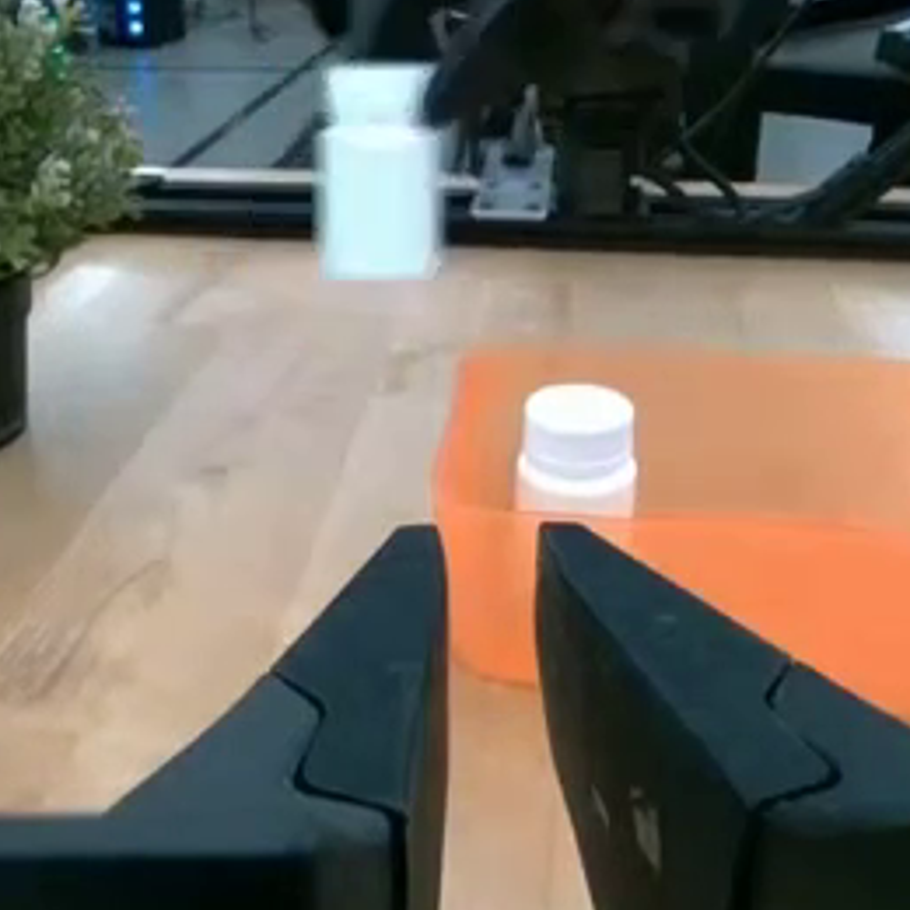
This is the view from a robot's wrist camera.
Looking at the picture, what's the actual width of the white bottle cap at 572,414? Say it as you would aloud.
Three centimetres.
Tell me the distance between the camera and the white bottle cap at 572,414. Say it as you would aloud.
Thirty-six centimetres.
